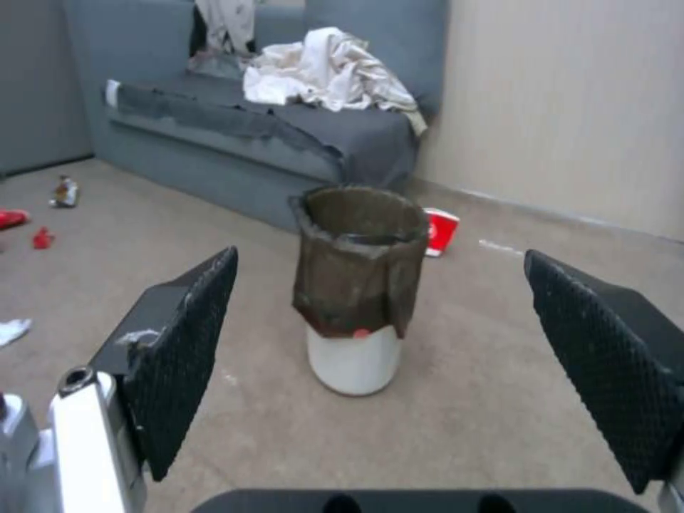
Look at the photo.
For this image, determine the depth of the trash can @ [356, 289]. Tell me briefly. Around 559 mm.
which is nearer, the point at [517, 286] or the point at [494, 419]
Tell me briefly. the point at [494, 419]
So how far away from us is the point at [50, 211] in this picture? Tell me briefly. Roughly 1217 mm from the viewpoint.
Which is farther from the spot the photo was taken from, the point at [263, 373] or the point at [486, 247]? Tell me briefly. Looks like the point at [486, 247].
Need to know the nearer one: the point at [189, 459] or the point at [501, 400]. Tell me briefly. The point at [189, 459] sits closer.
distance from the trash can @ [356, 289] to the point at [494, 419]? Tell me briefly. About 325 mm.
